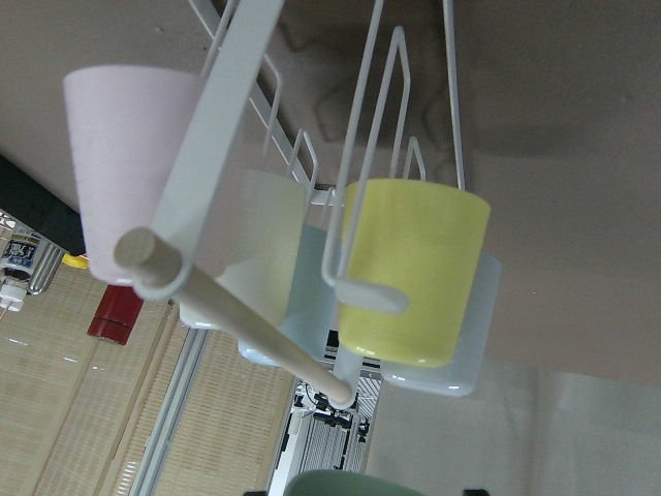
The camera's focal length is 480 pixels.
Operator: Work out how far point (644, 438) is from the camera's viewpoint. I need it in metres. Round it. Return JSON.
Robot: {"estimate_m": 1.03}
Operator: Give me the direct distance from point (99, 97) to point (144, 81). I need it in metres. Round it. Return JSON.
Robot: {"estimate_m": 0.02}
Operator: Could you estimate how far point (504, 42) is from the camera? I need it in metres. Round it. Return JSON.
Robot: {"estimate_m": 0.24}
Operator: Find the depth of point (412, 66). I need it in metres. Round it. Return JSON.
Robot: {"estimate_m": 0.27}
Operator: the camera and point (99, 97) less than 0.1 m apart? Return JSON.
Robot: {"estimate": false}
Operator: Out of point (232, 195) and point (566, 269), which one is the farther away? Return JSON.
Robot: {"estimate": "point (566, 269)"}
